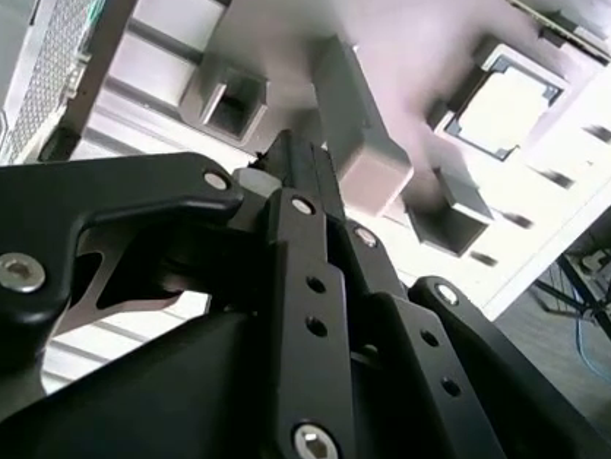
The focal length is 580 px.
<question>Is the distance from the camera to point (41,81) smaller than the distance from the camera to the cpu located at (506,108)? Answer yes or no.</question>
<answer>yes</answer>
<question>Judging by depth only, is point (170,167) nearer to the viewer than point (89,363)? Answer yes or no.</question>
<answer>yes</answer>
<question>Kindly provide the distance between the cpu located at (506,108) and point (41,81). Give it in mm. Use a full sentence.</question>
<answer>The vector from the cpu located at (506,108) to point (41,81) has a length of 264 mm.</answer>
